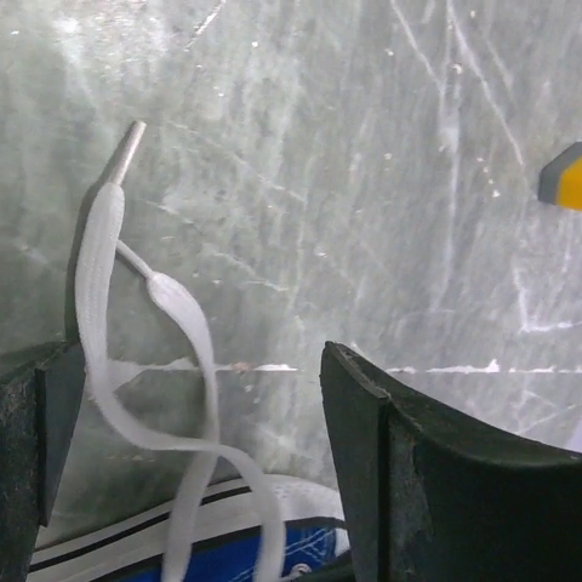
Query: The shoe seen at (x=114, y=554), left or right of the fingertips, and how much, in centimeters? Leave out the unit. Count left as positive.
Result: 2.8
